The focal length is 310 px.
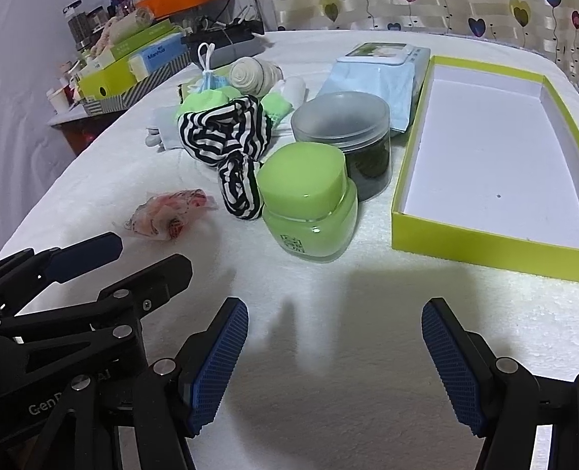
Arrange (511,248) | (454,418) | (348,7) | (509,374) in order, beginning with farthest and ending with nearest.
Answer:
(348,7)
(511,248)
(454,418)
(509,374)

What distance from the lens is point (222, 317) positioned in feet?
0.336

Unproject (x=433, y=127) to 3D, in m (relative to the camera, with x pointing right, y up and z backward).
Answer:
(0.134, 0.102, -0.260)

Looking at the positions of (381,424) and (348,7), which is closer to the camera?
(381,424)

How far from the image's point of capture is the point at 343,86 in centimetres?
24.3

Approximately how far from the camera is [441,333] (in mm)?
90

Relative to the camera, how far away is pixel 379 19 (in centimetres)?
60.6

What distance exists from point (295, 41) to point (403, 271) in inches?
21.69

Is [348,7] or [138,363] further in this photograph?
[348,7]

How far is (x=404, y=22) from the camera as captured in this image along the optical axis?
59.6 centimetres

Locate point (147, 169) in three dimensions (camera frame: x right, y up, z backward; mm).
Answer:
(-168, 74, -333)

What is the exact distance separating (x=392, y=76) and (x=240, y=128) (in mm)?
140

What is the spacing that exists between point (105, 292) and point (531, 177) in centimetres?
29.2

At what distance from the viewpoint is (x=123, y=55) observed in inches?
22.03

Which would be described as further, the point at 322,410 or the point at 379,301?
the point at 379,301

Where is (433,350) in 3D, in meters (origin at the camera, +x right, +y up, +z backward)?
(0.049, -0.042, -0.096)

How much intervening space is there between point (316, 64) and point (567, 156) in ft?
1.213

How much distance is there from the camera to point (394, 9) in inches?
22.67

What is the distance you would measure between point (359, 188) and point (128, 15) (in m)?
0.847

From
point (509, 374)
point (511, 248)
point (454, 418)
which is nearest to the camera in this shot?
point (509, 374)

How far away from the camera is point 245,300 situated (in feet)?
0.633

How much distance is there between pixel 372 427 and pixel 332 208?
116 mm

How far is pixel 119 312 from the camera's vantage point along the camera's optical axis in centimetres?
10.4
